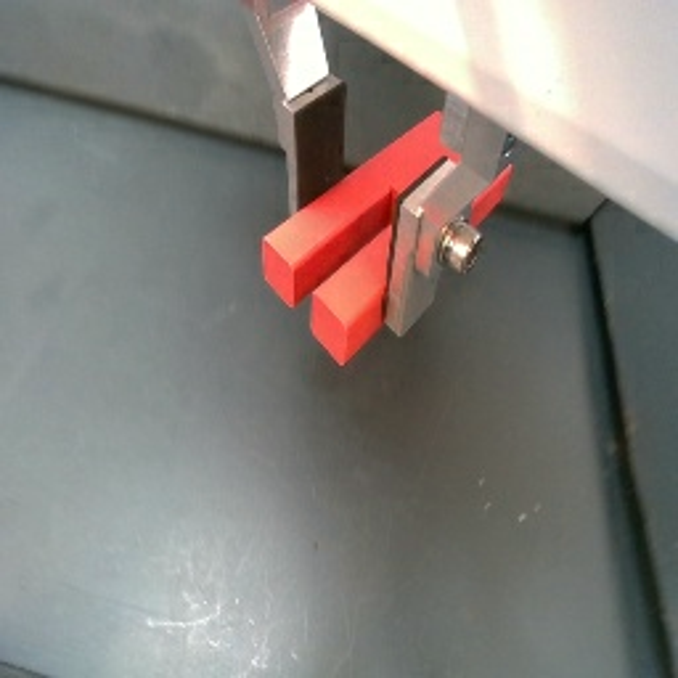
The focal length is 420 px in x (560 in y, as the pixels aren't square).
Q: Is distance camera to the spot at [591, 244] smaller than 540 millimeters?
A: yes
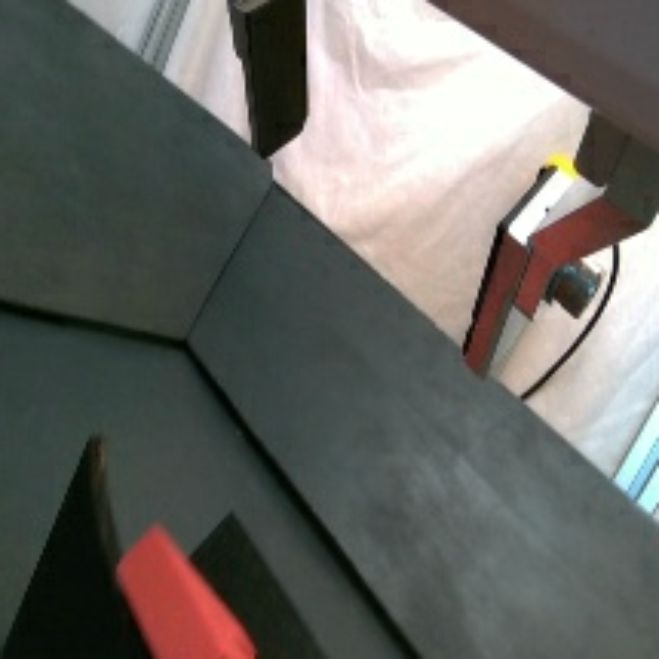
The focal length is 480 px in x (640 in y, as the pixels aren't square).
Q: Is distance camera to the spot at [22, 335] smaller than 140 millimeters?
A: no
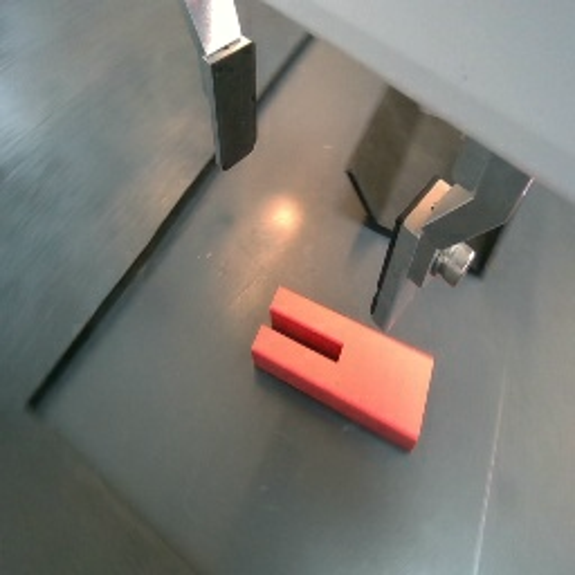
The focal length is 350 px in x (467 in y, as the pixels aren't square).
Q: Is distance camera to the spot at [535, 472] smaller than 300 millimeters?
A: yes
